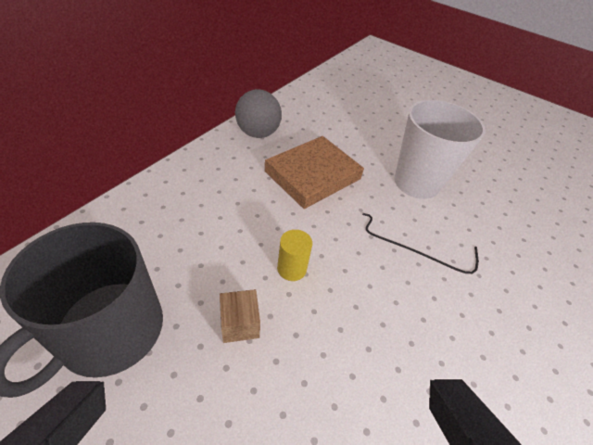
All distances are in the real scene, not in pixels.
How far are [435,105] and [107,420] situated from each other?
0.480 meters

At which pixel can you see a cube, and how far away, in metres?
(239, 315), 0.311 metres

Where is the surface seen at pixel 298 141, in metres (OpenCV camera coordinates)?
(0.003, -0.122, 0.539)

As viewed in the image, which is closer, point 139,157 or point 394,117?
point 394,117

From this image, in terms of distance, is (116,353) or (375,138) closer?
(116,353)

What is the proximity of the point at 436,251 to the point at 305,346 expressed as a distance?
0.655 ft

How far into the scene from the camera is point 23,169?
5.628 feet

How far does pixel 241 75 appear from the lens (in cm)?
251.4

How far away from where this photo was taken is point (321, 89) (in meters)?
0.648

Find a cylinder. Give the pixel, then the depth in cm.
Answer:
(294, 254), 34.3 cm

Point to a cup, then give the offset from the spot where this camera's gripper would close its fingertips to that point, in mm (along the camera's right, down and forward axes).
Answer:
[431,152], offset (166, -133, 309)

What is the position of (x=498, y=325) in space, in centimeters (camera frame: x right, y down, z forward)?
(20.7, 10.6, 36.8)

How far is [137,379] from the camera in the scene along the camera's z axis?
30.0cm

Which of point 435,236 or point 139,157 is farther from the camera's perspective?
point 139,157

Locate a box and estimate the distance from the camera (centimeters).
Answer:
[313, 171], 46.5 centimeters

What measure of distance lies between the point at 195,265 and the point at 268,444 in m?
0.182

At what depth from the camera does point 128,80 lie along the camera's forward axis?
91.52 inches

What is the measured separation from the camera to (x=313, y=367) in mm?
322

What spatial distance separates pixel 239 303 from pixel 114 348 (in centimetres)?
10.2

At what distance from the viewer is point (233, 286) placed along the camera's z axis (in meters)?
0.367

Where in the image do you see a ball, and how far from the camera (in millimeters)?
[258,113], 484 millimeters

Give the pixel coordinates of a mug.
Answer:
(75, 291)

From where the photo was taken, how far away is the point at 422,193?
473 millimetres
